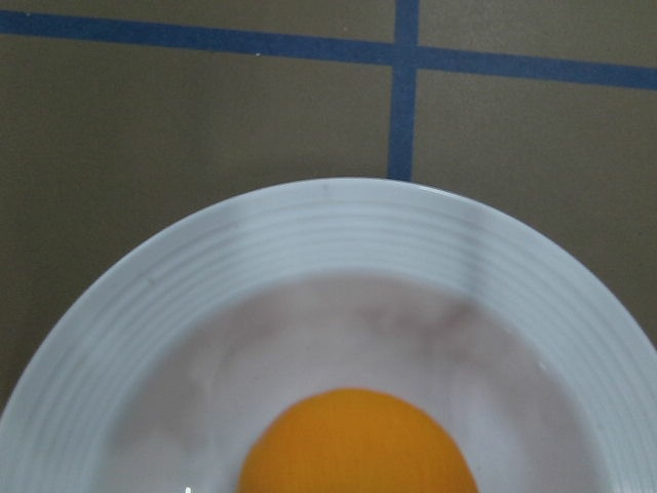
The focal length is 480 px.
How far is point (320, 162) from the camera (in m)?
0.191
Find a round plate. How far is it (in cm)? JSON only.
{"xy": [291, 292], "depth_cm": 16.4}
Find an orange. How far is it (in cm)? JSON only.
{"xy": [343, 441], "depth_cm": 15.6}
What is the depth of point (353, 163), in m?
0.192
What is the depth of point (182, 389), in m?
0.162
